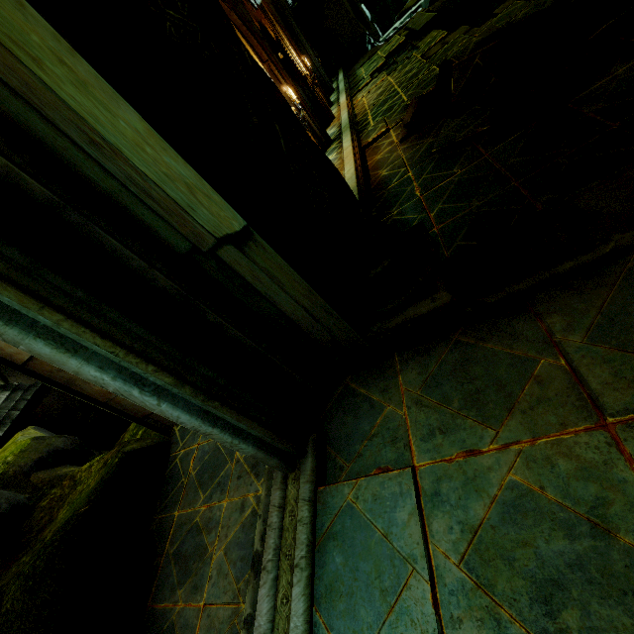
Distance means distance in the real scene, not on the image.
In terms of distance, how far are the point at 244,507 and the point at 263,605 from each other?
1.52 m

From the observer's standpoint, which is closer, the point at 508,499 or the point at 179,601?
the point at 508,499

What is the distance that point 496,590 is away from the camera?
5.20 feet

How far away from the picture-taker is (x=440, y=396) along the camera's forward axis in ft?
7.82

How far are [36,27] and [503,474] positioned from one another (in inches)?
127

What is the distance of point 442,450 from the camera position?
2146mm

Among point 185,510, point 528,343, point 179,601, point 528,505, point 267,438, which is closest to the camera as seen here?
point 528,505

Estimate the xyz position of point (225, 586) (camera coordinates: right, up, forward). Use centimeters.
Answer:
(-92, -271, 318)

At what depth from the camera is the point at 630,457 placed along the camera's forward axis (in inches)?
61.7

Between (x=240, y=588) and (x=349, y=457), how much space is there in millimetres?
1844

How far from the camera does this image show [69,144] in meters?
1.73

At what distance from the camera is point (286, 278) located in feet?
7.62

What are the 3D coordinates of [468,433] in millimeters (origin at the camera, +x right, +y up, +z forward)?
(1003, -773, 2105)

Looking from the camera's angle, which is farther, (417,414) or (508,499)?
(417,414)

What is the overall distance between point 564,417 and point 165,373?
240 centimetres

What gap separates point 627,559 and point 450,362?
1354 millimetres

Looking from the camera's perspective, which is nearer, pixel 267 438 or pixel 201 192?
pixel 201 192

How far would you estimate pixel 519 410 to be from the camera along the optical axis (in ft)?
6.55

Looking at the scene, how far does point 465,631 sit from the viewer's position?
1570 mm

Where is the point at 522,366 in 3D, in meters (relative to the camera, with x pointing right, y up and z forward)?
(1.39, -0.33, 2.14)

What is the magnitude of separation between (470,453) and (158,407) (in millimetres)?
2025

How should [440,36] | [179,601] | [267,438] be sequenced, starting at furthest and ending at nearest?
1. [440,36]
2. [179,601]
3. [267,438]

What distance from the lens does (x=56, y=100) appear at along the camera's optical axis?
1.59 m
